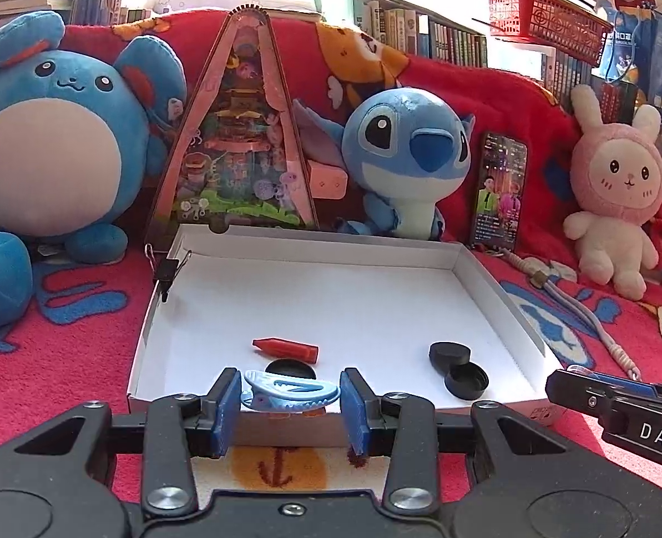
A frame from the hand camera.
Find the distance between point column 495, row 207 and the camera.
~53.6 centimeters
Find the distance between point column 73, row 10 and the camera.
~33.5 centimeters
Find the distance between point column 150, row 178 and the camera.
~37.1 centimeters
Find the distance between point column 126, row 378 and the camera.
~23.9 centimeters
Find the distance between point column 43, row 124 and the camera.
~26.3 centimeters
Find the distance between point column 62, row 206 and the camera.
~29.9 centimeters
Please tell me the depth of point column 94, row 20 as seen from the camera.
~34.5 centimeters
